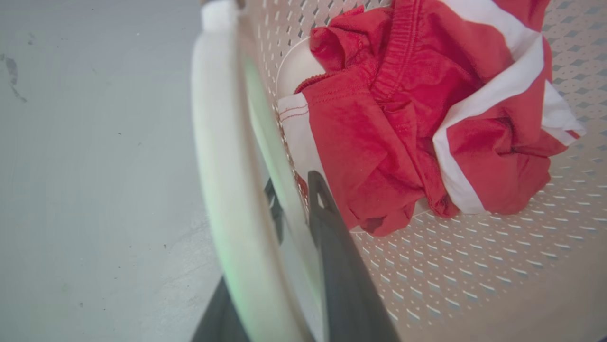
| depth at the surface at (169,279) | 0.22 m |
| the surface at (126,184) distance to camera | 0.21 m |
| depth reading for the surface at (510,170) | 0.19 m |
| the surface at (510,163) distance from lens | 0.19 m |
